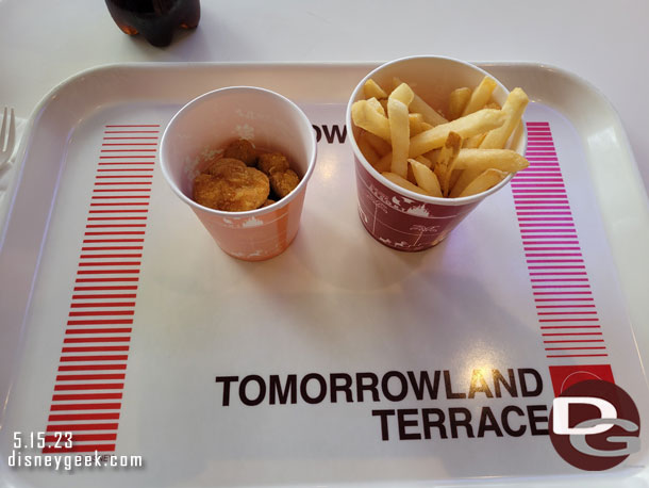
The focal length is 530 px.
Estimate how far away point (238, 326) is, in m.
0.336
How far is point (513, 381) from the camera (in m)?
0.325
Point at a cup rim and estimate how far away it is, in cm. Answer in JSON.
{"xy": [400, 188], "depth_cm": 28.9}
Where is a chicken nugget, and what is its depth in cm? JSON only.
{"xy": [232, 189], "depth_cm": 31.3}
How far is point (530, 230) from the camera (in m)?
0.370
